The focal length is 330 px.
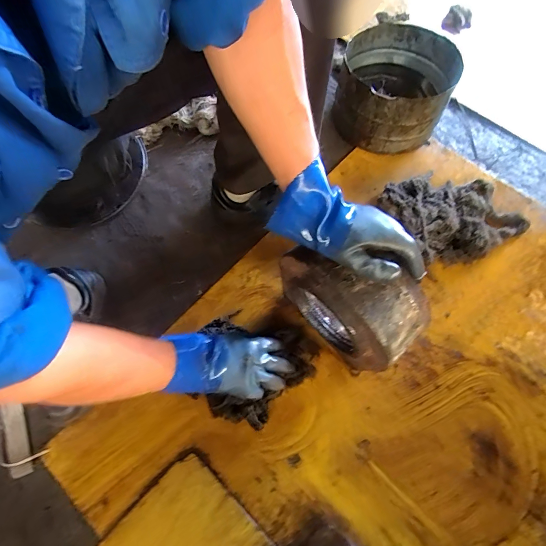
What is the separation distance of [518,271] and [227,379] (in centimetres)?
58.8

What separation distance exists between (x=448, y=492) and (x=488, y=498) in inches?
2.40

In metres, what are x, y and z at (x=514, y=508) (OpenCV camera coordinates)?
(0.381, 0.372, 0.527)

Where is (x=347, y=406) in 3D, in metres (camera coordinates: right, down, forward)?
(0.133, 0.238, 0.595)

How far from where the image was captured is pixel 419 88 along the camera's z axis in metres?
0.77

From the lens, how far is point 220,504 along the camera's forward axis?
53.2 centimetres

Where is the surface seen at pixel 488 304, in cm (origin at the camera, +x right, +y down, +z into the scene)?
(40.9, 5.9, 63.5)

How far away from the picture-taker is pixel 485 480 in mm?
542

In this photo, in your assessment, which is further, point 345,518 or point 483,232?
point 483,232

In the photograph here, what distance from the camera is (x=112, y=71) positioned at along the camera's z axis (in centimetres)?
29.0

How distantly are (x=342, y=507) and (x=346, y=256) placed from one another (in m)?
0.41

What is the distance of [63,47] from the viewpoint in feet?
0.72

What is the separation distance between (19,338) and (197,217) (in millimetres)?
495

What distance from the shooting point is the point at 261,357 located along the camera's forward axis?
542 mm

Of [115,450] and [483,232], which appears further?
[483,232]

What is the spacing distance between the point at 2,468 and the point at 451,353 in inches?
31.39

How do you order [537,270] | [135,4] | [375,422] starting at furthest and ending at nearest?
[537,270] → [375,422] → [135,4]

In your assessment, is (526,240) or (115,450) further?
(526,240)

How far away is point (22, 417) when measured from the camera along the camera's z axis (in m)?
0.58

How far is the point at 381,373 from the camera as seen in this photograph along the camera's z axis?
1.985ft

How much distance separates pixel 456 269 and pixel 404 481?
0.40m

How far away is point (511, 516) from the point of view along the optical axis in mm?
524

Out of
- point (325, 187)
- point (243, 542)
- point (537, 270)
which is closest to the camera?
point (325, 187)
